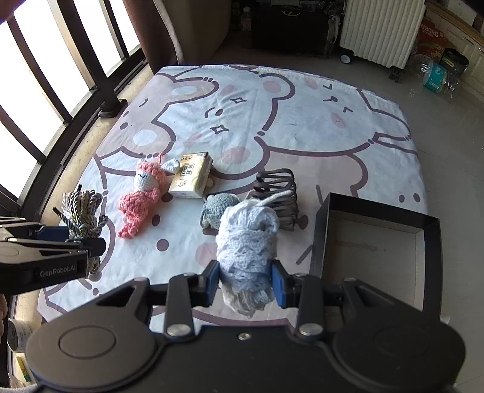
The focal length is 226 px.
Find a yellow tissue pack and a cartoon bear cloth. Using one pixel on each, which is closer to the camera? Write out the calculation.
Yellow tissue pack: pixel (190, 175), depth ≈ 34.0 cm
Cartoon bear cloth: pixel (272, 120), depth ≈ 43.1 cm
Compare the depths: 34.0 < 43.1
Closer to the camera: yellow tissue pack
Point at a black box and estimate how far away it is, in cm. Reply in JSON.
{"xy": [324, 229], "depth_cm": 26.9}
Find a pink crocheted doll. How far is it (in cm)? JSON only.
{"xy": [142, 197], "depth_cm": 32.9}
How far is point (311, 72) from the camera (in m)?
0.799
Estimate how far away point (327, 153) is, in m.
0.390
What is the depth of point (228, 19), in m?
0.801
